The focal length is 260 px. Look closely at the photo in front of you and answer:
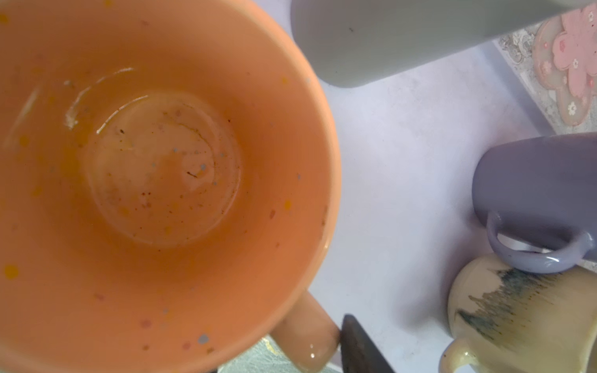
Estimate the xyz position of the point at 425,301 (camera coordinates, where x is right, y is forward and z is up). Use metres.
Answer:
(0.105, 0.234, -0.090)

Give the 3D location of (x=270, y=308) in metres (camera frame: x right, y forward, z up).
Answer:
(-0.008, 0.073, -0.031)

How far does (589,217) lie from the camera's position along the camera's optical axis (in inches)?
7.08

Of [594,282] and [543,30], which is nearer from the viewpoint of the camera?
[594,282]

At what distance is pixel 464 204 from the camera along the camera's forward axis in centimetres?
24.7

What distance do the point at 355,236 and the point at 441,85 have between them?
0.449 feet

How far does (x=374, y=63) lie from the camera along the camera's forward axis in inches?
5.56

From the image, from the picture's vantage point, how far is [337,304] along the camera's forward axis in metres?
0.196

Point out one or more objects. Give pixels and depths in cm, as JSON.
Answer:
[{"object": "peach cup", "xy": [109, 170], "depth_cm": 11.8}]

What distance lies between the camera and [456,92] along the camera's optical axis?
232 mm

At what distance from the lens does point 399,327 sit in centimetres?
22.3

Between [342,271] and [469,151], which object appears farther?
[469,151]

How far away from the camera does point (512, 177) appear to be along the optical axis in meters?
0.222

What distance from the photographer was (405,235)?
0.219 m

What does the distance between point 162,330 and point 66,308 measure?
2.4cm

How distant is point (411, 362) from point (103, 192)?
255mm

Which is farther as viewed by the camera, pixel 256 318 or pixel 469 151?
pixel 469 151

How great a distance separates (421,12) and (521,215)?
188 millimetres
